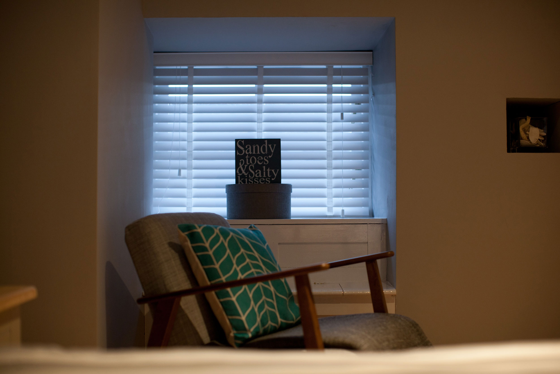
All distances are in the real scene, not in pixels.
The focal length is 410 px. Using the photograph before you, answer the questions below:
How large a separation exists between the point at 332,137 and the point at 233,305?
1610mm

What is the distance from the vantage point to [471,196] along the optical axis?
2.19m

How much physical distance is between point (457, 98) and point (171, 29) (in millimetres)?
1642

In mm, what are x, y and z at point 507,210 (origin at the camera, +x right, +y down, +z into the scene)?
(1204, 126, 2191)

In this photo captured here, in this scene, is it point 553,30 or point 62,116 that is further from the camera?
point 553,30

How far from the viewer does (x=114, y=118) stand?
1.81m

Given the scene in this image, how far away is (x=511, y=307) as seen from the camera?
2.17 metres

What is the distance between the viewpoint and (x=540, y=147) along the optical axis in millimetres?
2350

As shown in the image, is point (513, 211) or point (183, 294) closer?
point (183, 294)

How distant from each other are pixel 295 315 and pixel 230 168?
4.41 feet

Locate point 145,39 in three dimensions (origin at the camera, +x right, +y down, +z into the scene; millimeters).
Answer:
(-762, -833, 2338)

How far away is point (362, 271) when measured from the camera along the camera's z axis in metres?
2.45

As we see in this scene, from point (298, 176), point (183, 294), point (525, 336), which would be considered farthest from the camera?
point (298, 176)

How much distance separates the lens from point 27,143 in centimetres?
160

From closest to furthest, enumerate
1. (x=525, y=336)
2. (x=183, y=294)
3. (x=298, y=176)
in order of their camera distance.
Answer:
1. (x=183, y=294)
2. (x=525, y=336)
3. (x=298, y=176)

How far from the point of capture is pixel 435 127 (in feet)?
7.24

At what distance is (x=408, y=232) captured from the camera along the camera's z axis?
218cm

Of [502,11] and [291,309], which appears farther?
[502,11]

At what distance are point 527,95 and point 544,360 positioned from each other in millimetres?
2081

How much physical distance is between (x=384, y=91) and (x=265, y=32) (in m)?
0.78

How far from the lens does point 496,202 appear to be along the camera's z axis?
2.19 m

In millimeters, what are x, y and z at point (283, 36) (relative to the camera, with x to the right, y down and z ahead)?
(19, -904, 2484)

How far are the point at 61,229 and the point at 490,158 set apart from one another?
6.82 ft
